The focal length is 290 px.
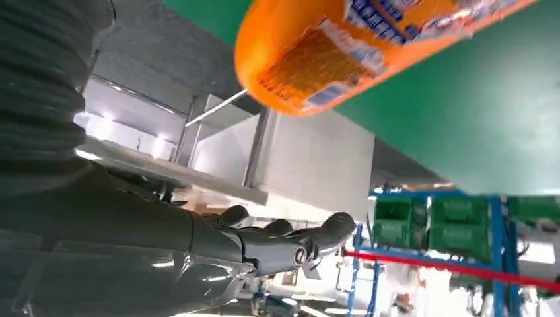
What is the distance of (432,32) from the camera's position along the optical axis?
119 millimetres

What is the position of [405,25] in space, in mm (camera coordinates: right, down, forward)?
(52, -56, 118)

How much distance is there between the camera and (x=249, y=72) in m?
0.176

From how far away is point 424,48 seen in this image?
0.131 m

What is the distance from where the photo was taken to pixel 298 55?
0.492ft

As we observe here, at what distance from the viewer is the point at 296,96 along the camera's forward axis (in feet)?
0.592

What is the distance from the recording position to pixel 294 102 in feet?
0.614

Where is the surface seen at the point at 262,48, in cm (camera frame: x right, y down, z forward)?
(-1.0, -6.2, 15.8)

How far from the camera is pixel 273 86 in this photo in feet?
0.584

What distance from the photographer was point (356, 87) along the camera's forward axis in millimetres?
167

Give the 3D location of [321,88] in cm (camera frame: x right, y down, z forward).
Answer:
(2.4, -4.2, 16.9)

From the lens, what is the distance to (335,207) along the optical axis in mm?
1231
